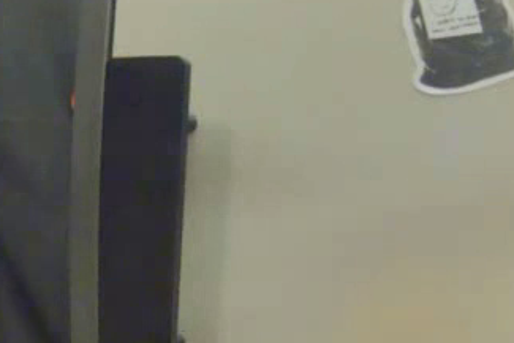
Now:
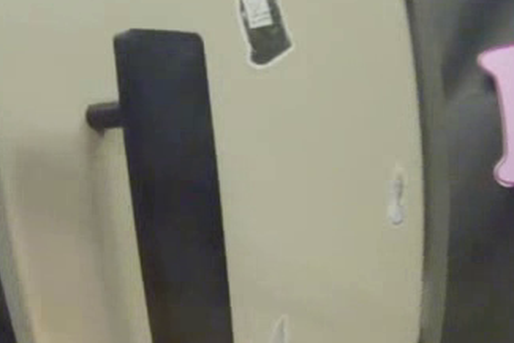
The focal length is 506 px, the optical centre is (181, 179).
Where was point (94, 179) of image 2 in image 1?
moved
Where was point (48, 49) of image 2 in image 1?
moved
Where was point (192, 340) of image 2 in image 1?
moved
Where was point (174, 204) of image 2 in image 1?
moved
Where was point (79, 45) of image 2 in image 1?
moved
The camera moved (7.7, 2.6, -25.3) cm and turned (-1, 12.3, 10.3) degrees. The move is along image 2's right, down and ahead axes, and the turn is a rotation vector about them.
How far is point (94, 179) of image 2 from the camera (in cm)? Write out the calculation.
Match in image 1: it moved, so can't triangulate
Depth: about 15.3 cm
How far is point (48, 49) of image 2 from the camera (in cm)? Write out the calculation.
Match in image 1: it moved, so can't triangulate
Depth: about 14.2 cm
